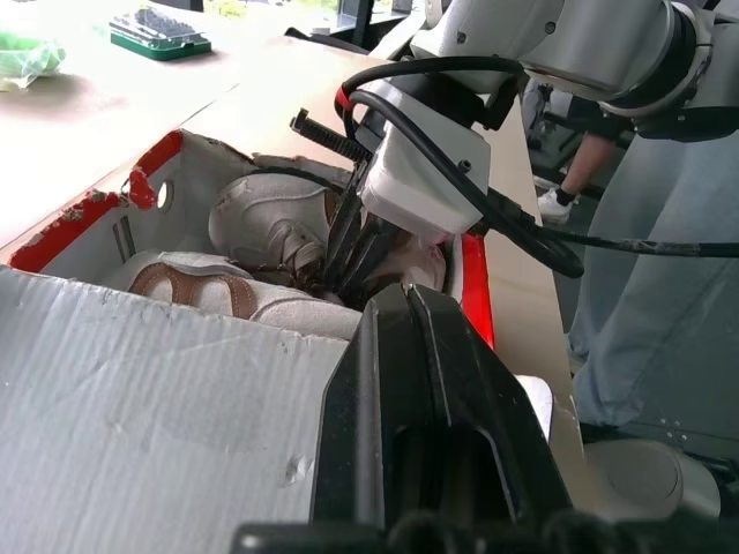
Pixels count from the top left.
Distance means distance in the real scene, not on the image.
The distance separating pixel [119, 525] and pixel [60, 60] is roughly 52.0 cm.
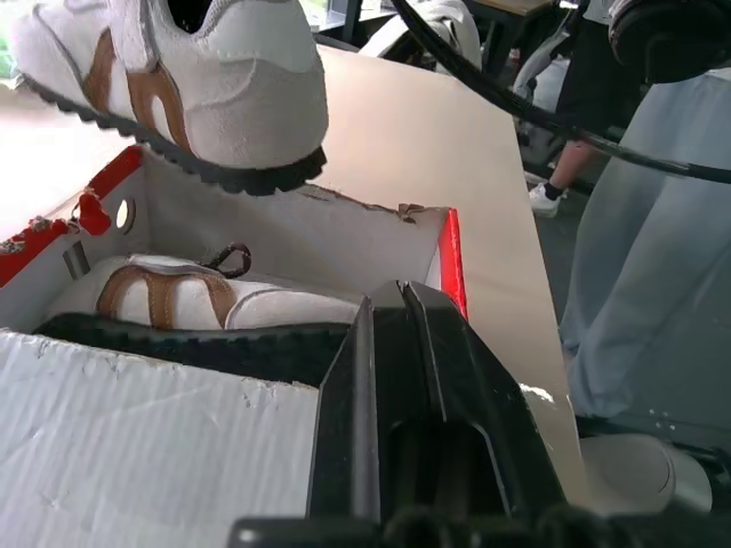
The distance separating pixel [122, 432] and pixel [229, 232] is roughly 16.3 cm.
